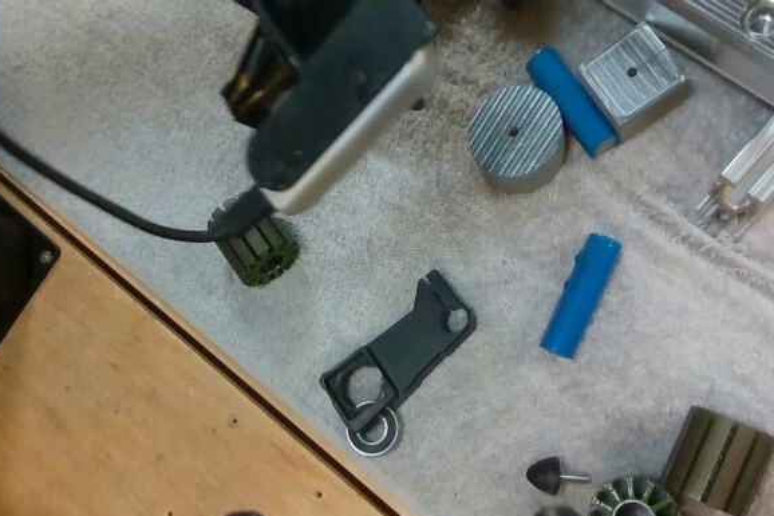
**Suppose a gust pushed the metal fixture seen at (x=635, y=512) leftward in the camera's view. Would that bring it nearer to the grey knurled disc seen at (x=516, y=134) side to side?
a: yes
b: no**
a

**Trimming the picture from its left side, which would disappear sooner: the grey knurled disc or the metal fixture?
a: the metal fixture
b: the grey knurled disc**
b

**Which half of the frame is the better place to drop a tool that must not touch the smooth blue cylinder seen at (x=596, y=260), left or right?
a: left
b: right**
a

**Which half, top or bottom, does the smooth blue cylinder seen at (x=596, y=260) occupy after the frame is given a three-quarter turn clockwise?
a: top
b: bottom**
a

